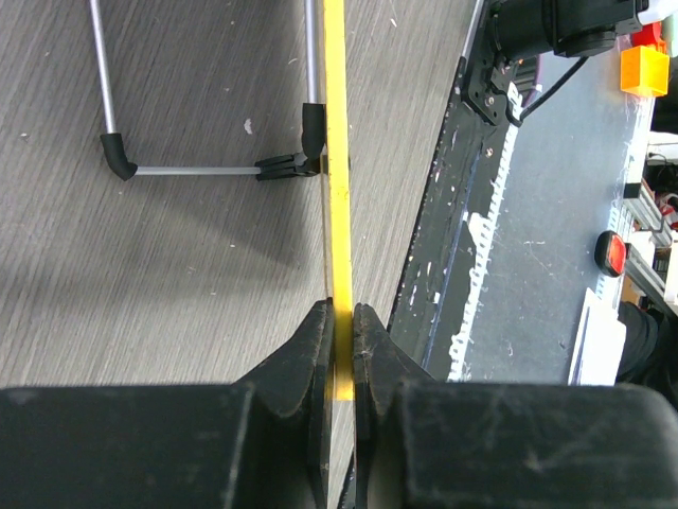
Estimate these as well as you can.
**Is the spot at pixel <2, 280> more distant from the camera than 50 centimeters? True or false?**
false

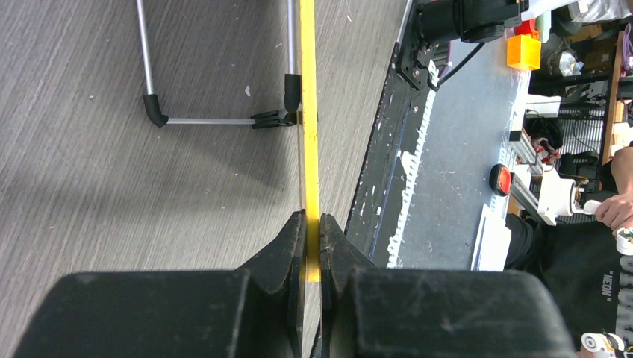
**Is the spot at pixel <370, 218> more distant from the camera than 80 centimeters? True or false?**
false

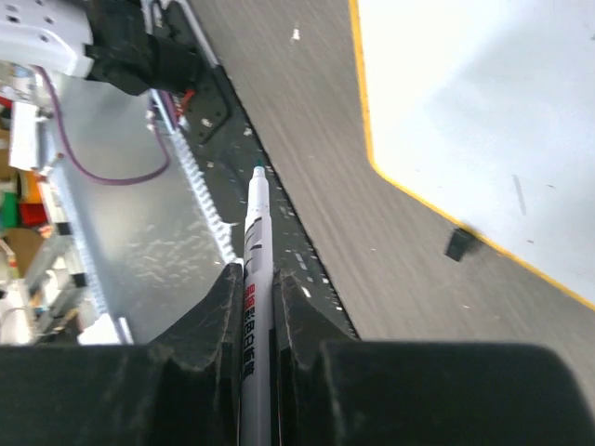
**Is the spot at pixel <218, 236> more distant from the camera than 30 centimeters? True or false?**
true

